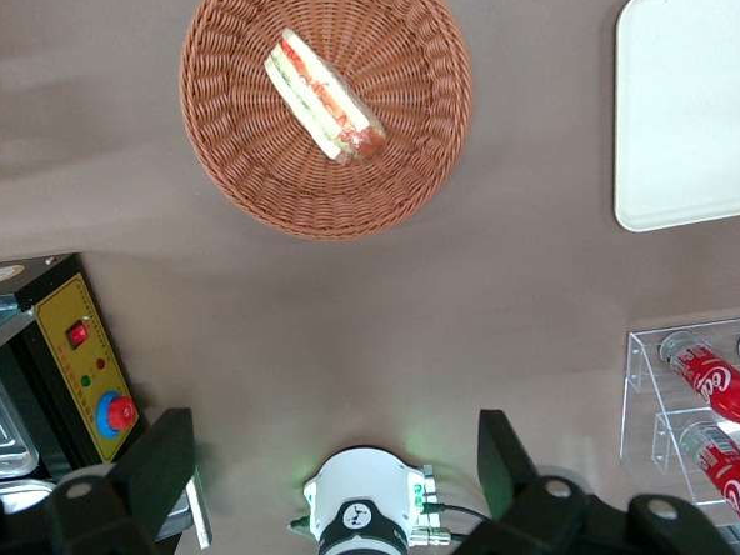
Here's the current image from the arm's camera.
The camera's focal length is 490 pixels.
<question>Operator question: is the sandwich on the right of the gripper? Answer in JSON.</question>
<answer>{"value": false}</answer>
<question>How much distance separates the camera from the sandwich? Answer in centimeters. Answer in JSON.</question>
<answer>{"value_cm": 44.2}</answer>
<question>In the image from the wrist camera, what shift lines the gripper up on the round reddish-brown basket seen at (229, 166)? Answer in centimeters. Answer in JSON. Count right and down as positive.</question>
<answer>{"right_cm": -14.5, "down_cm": -9.3}</answer>
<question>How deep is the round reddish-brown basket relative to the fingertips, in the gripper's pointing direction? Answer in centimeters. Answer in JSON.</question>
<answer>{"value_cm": 38.5}</answer>
